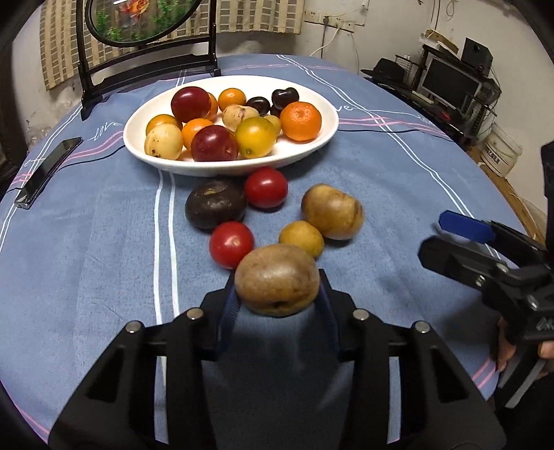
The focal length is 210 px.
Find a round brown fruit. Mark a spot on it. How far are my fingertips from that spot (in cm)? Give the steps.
Where the fingertips would meet: at (276, 275), depth ≈ 13.1 cm
Round brown fruit: at (277, 279), depth ≈ 8.7 cm
Forward = object depth - fingertip depth = 8.7 - 13.1 = -4.4 cm
Right of the fingertips ≈ 0.0 cm
Down from the fingertips ≈ -0.9 cm
Distance = sqrt(forward^2 + right^2 + down^2) = sqrt((-4.4)^2 + 0.0^2 + (-0.9)^2) = 4.5 cm
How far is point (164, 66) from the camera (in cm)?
36.5
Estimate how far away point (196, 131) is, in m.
0.172
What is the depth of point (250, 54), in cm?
54.4
